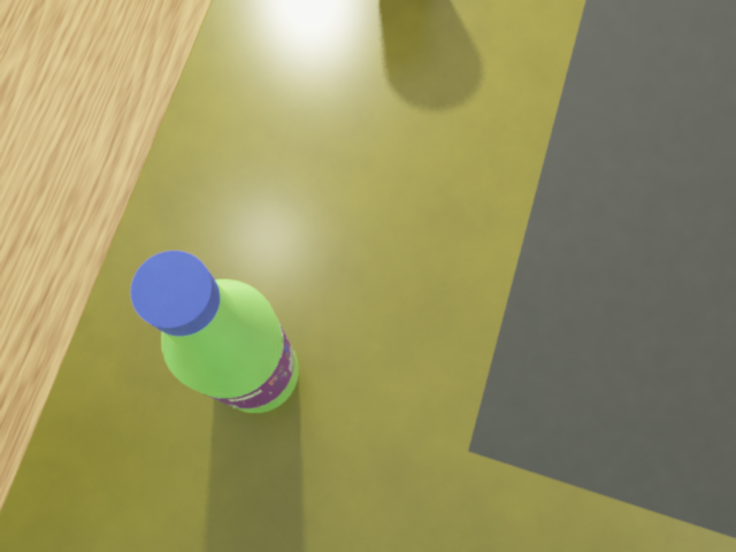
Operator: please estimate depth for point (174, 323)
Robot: 9.2 in from the camera.
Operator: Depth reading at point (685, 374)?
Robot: Maybe 18.4 in.
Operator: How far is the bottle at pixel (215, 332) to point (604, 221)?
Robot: Looks like 13.7 in.
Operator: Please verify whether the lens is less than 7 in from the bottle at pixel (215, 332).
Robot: no
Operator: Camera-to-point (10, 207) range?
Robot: Point (10, 207) sits about 45.0 in away.
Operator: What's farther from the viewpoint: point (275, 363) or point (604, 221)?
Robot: It's point (604, 221).
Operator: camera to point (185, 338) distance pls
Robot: Approximately 10.1 in.
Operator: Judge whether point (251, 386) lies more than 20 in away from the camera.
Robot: no
